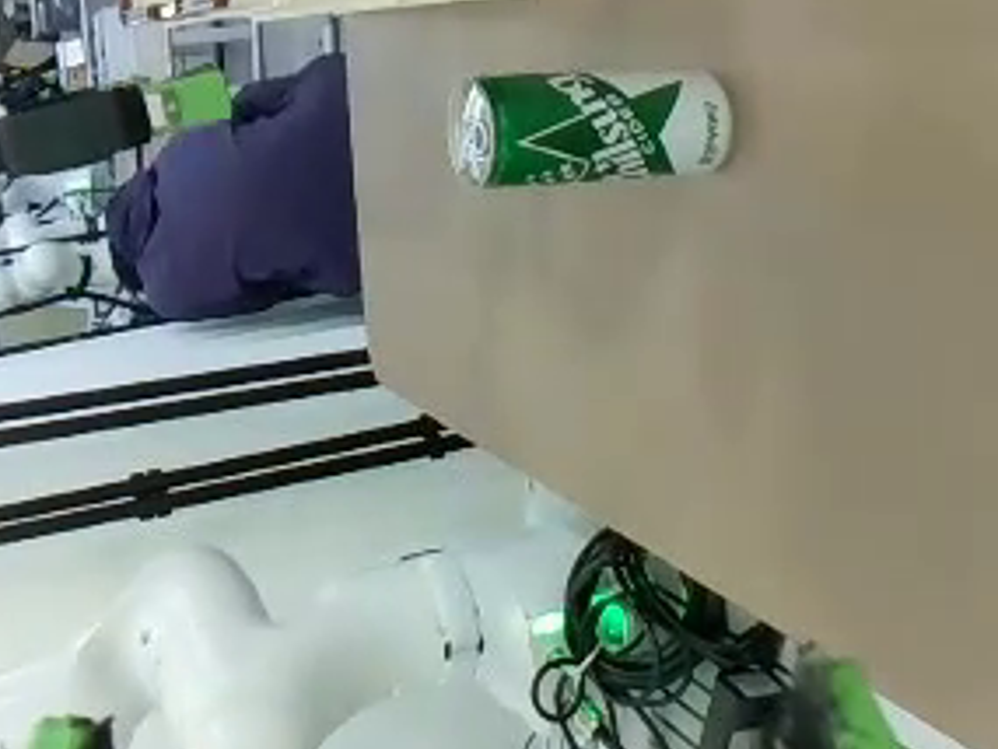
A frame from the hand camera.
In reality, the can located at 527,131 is 2.0 in wide.
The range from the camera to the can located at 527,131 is 22.4 in.
